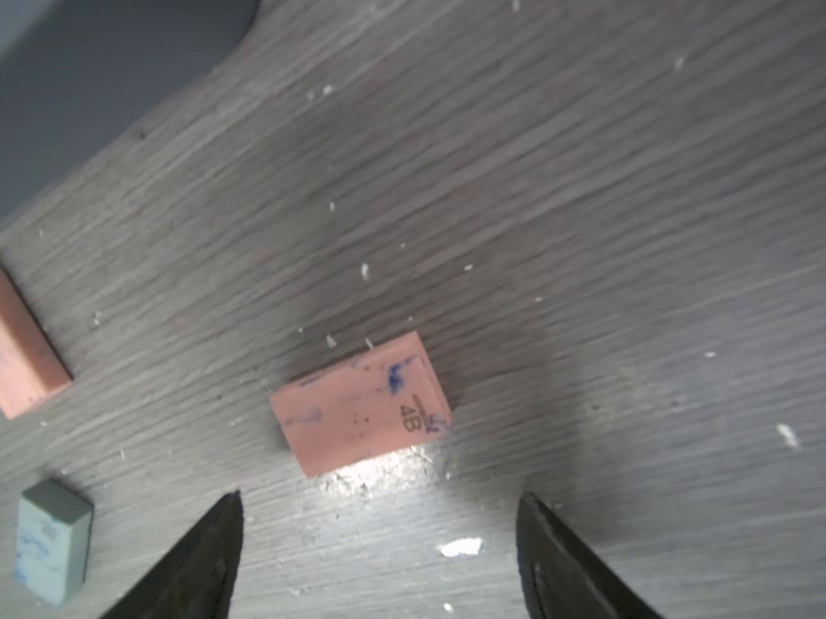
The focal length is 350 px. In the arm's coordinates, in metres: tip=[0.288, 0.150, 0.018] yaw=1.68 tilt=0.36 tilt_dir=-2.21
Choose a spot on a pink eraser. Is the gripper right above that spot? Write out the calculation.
Pink eraser: pixel (369, 407)
Going straight down, the gripper lands at: (398, 485)
Offset right in the picture: about -0.006 m
Offset up in the picture: about 0.028 m
Picture right, in the arm's axes = (cos(yaw), sin(yaw)) = (cos(1.68), sin(1.68)) = (-0.109, 0.994)
Picture up, in the arm's axes = (-sin(yaw), cos(yaw)) = (-0.994, -0.109)
Move = offset right * picture right + offset up * picture up = -0.006 * (-0.109, 0.994) + 0.028 * (-0.994, -0.109) = (-0.027, -0.009) m
Goal = tip + move = (0.288, 0.150) + (-0.027, -0.009) = (0.261, 0.141) m
Distance to move = sqrt((-0.027)^2 + (-0.009)^2) = 0.028 m
Lined up (within 0.02 m)? 0.028 >= 0.02, so no
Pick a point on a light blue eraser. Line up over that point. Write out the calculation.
Light blue eraser: pixel (53, 510)
Going straight down, the gripper lands at: (398, 485)
Offset right in the picture: about -0.136 m
Offset up in the picture: about -0.031 m
Picture right, in the arm's axes = (cos(yaw), sin(yaw)) = (cos(1.68), sin(1.68)) = (-0.109, 0.994)
Picture up, in the arm's axes = (-sin(yaw), cos(yaw)) = (-0.994, -0.109)
Move = offset right * picture right + offset up * picture up = -0.136 * (-0.109, 0.994) + (-0.031) * (-0.994, -0.109) = (0.046, -0.132) m
Goal = tip + move = (0.288, 0.150) + (0.046, -0.132) = (0.334, 0.018) m
Distance to move = sqrt(0.046^2 + (-0.132)^2) = 0.140 m
Lined up before the move (within 0.02 m)? 0.140 >= 0.02, so no
